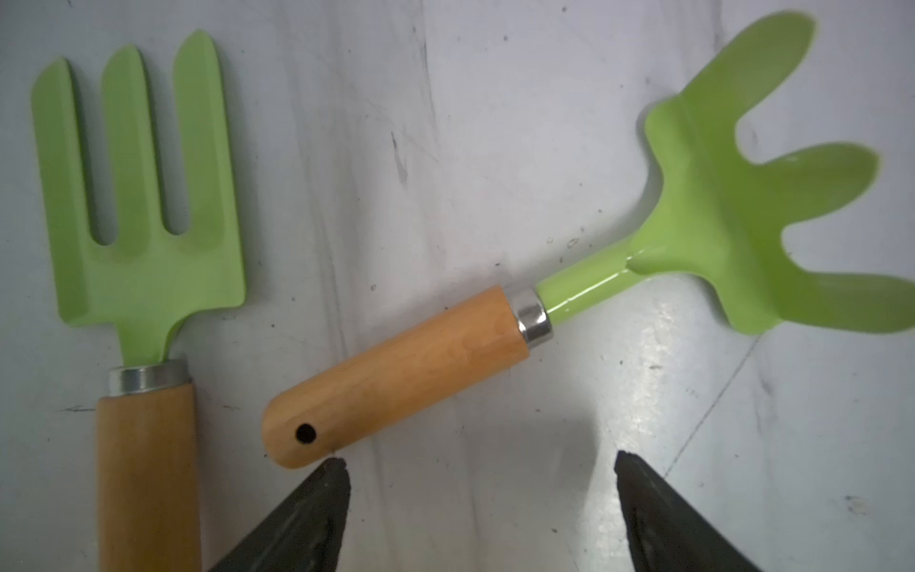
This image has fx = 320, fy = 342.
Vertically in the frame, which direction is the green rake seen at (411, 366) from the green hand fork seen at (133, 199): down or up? down
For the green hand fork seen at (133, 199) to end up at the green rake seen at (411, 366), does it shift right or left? right
